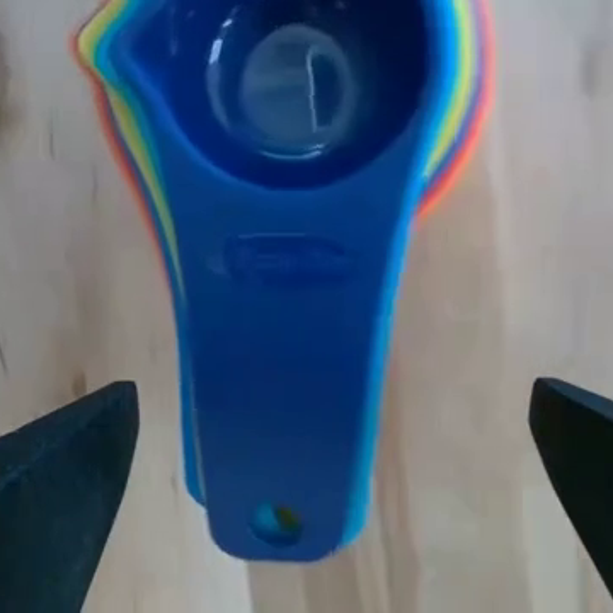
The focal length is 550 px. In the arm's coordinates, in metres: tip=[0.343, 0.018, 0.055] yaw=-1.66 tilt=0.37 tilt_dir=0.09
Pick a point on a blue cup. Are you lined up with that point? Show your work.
Blue cup: at (303, 103)
Spot straight below the gripper: (340, 402)
Offset right in the image: about -0.008 m
Offset up in the image: about 0.058 m
Image right, in the arm's axes = (cos(yaw), sin(yaw)) = (cos(-1.66), sin(-1.66)) = (-0.089, -0.996)
Image up, in the arm's axes = (-sin(yaw), cos(yaw)) = (0.996, -0.089)
Move = offset right * image right + offset up * image up = -0.008 * (-0.089, -0.996) + 0.058 * (0.996, -0.089) = (0.058, 0.003) m
Target = tip + move = (0.343, 0.018) + (0.058, 0.003) = (0.401, 0.021) m
Distance to move = sqrt(0.058^2 + 0.003^2) = 0.058 m
Lined up (within 0.02 m)? 0.058 >= 0.02, so no
